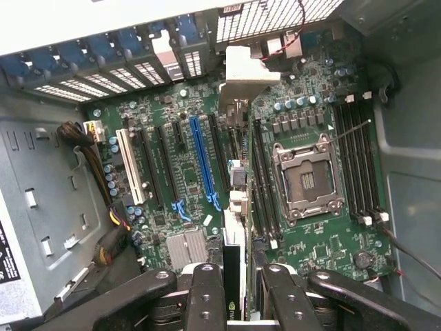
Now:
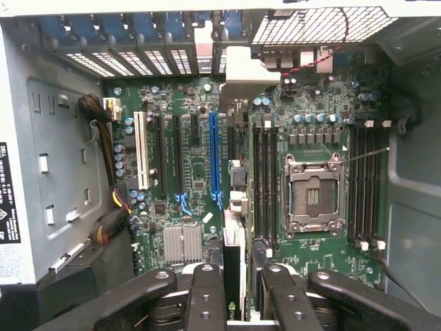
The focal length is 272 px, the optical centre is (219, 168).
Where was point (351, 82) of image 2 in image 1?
[324, 60]
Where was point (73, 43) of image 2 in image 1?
[37, 76]
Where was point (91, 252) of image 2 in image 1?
[96, 274]
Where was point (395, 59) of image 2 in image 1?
[362, 30]
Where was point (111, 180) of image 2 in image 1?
[107, 200]
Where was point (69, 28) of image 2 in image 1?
[30, 63]
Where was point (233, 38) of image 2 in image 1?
[191, 42]
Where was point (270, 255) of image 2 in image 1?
[275, 246]
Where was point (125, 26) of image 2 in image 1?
[84, 51]
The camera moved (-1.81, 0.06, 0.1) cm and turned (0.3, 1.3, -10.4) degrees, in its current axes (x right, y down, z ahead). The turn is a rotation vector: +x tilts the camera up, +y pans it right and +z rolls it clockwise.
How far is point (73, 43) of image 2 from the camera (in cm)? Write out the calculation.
Match in image 1: (37, 76)
Lens distortion: small
Without the rotation = (37, 76) rotated by (-0.3, -1.3, 10.4) degrees = (48, 44)
Parallax in x = 48 - 73 = -25 px
Pixels from centre = 48 - 219 = -171 px
Depth = (focal length * move right - pixels from centre * move ahead) / parallax = (272 * (-1.81) - (-171) * 0.1) / (-25) = (-492.32 - (-17.1)) / (-25) = -475.22 / (-25) = 19.0 cm
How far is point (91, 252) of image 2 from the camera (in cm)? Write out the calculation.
Match in image 1: (96, 274)
Lens distortion: small
Without the rotation = (96, 274) rotated by (-0.3, -1.3, 10.4) degrees = (71, 252)
Parallax in x = 71 - 91 = -20 px
Pixels from centre = 71 - 219 = -148 px
Depth = (focal length * move right - pixels from centre * move ahead) / parallax = (272 * (-1.81) - (-148) * 0.1) / (-20) = (-492.32 - (-14.8)) / (-20) = -477.52 / (-20) = 23.9 cm
